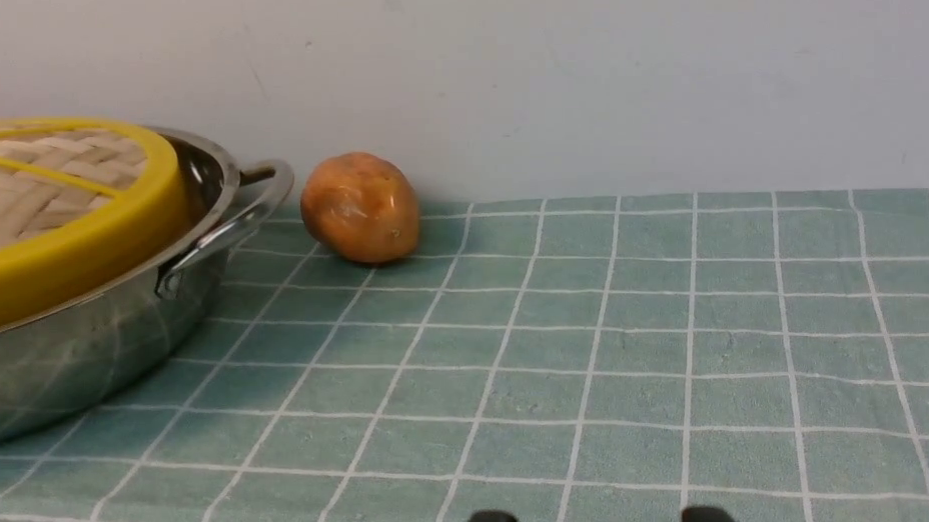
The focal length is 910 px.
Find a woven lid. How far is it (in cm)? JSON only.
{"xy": [15, 204], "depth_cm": 40.1}
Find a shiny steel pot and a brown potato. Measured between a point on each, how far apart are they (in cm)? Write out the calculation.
Shiny steel pot: pixel (56, 364), depth ~ 36.6 cm
Brown potato: pixel (359, 206), depth ~ 50.4 cm
Gap in the image plane ~ 12.3 cm
Depth gap = 50.4 - 36.6 = 13.8 cm
Straight-line distance = sqrt(gap in the image plane**2 + depth gap**2) = sqrt(12.3**2 + 13.8**2) = 18.5 cm
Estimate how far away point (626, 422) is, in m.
0.374
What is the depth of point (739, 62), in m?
0.516
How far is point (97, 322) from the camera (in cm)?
36.9
